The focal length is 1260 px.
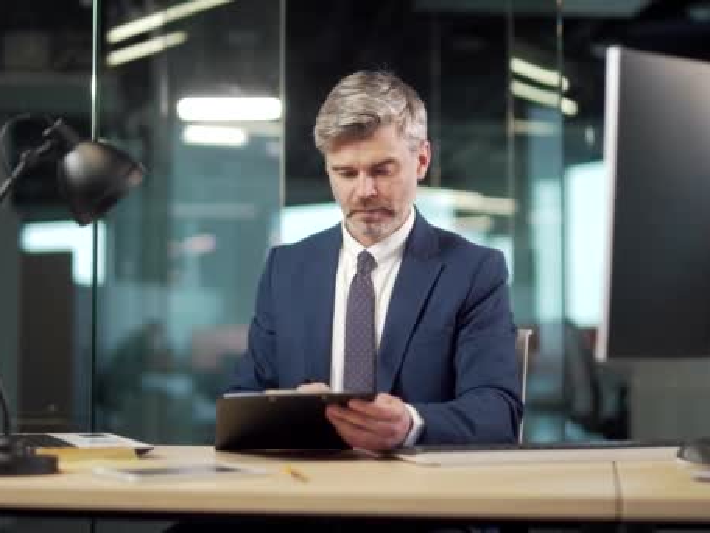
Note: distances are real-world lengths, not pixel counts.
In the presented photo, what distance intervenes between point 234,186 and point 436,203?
96 centimetres

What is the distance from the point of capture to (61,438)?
232cm

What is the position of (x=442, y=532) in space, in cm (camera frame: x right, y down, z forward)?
(14, 42, 201)

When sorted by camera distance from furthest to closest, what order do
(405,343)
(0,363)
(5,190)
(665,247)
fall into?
(0,363), (405,343), (5,190), (665,247)

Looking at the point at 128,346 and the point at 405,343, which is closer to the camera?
the point at 405,343

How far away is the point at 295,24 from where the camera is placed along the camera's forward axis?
523cm

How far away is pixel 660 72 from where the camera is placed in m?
1.68

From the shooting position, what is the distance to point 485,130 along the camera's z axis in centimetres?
614

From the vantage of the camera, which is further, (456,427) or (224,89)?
(224,89)

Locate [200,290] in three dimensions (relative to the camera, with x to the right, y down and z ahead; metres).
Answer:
(-0.68, 0.11, 5.50)

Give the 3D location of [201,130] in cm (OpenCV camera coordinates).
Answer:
(-64, -57, 528)

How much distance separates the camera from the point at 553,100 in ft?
18.0

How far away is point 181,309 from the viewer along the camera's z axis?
18.1 feet

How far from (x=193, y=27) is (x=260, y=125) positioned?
493mm

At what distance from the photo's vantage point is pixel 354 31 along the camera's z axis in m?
6.23

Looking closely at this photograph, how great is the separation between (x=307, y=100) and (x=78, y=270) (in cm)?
121

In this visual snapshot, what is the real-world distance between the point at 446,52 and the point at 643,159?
196 inches

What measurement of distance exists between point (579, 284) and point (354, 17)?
1697mm

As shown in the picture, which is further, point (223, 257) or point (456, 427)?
point (223, 257)

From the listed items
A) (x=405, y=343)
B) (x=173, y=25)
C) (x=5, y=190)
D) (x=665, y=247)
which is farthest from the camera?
(x=173, y=25)

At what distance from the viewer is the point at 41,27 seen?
466 cm

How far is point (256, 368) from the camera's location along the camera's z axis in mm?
2654

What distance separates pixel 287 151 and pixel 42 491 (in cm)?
349
